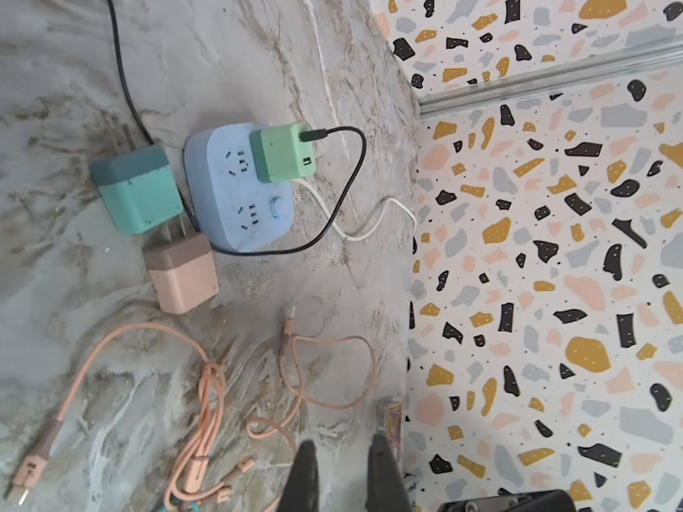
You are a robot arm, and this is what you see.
Q: alignment move for the green adapter at <282, 154> (inches)?
A: 1.7 left, 0.2 up
Q: remaining fingertip advance to the blue power strip (inches)? Leave out the unit.
A: 9.0
Q: Looking at the wrist feed, should the fingers be moved up or down to point at the teal adapter at <132, 178>?
A: up
Q: Which way, and how far, should the hand shift sideways to be centered on the blue power strip (inches)?
A: 2.9 left
Q: Report the depth value at the green adapter at <282, 154>. Measure in inches. Leave out the unit.
A: 12.2
Q: gripper has to go left to reach the teal adapter at <132, 178>?
A: yes
